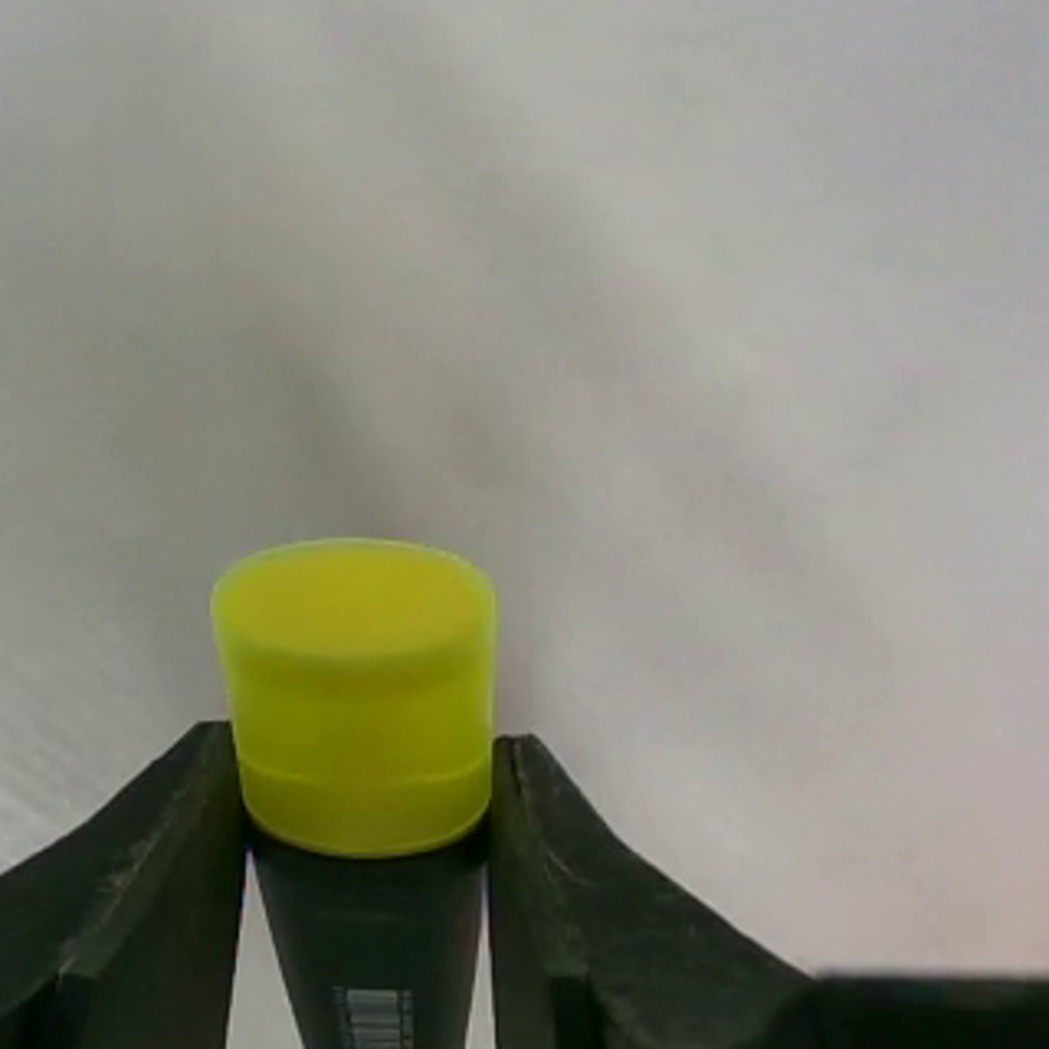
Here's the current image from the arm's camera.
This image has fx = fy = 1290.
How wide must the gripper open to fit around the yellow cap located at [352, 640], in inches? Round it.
1 inch
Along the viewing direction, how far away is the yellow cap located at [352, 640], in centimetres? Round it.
11 centimetres
